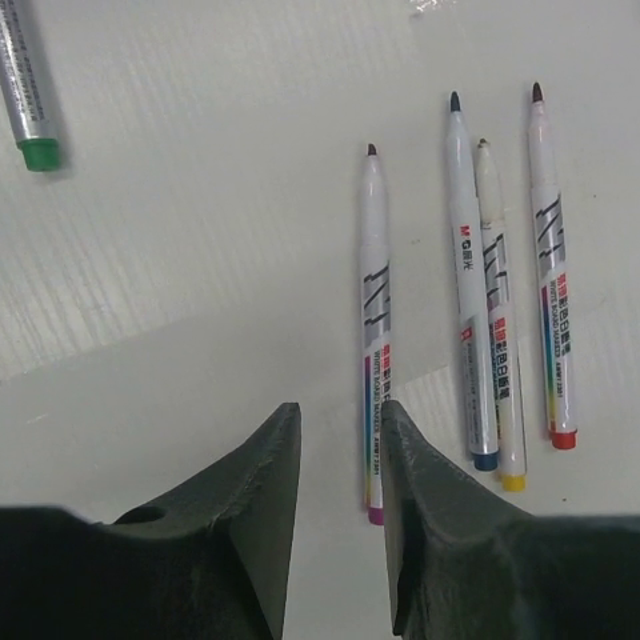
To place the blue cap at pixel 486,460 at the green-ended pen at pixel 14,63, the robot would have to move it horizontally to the left in the image.
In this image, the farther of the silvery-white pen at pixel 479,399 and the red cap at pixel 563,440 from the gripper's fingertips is the red cap.
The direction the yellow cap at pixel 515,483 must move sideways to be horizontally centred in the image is left.
